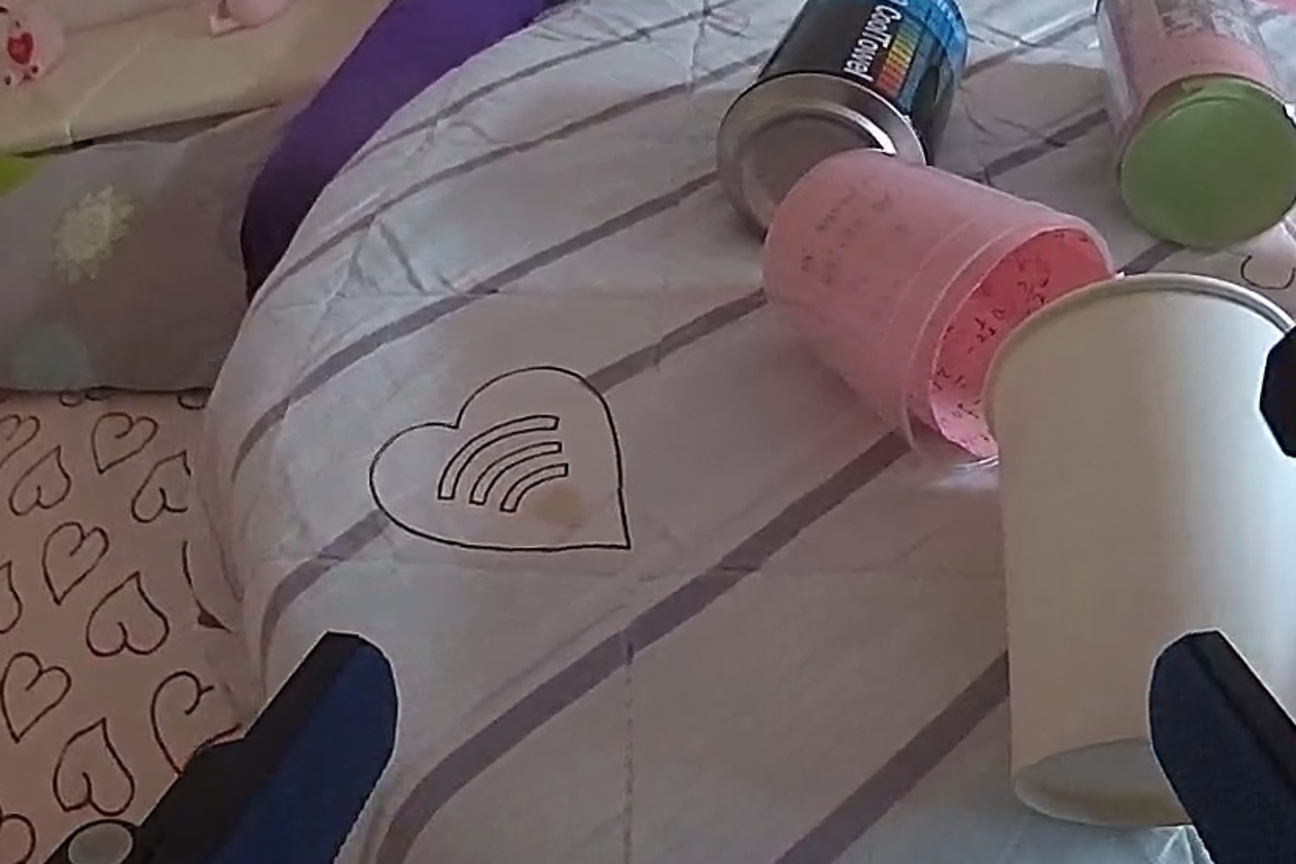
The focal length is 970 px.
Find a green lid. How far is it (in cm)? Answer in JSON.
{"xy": [1218, 162], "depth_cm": 28.7}
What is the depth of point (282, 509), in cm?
22.9
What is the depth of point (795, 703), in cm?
18.7
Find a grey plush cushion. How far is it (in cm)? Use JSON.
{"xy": [104, 268], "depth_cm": 85.5}
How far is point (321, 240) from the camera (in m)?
0.32
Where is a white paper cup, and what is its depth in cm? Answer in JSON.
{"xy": [1157, 515], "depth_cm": 15.1}
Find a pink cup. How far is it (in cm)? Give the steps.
Pixel: (905, 268)
Edges: (850, 384), (981, 183)
Size in pixels = sqrt((981 - 850)^2 + (384 - 183)^2) = 240 px
True size ≈ 5.7 cm
Depth = focal length * true size / size in pixels = 970 * 5.7 / 240 = 23.0 cm
